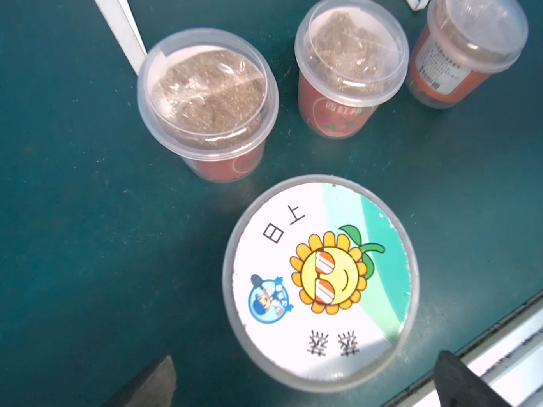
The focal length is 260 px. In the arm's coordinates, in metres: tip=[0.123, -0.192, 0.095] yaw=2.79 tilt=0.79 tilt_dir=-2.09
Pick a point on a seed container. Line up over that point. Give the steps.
Seed container: at (319, 278)
Where the gripper would land: (303, 353)
Gap right in the image ≈ 0.007 m
Gap up in the image ≈ 0.026 m
Image right, in the arm's axes = (cos(yaw), sin(yaw)) = (cos(2.79), sin(2.79)) = (-0.939, 0.344)
Image up, in the arm's axes = (-sin(yaw), cos(yaw)) = (-0.344, -0.939)
Move = gap right × image right + gap up × image up = 0.007 × (-0.939, 0.344) + 0.026 × (-0.344, -0.939) = (-0.016, -0.022) m
New position = tip + move = (0.123, -0.192) + (-0.016, -0.022) = (0.107, -0.214) m
Distance to move = √((-0.016)² + (-0.022)²) = 0.027 m
Lined up already (within 0.02 m)? 0.027 ≥ 0.02, so no
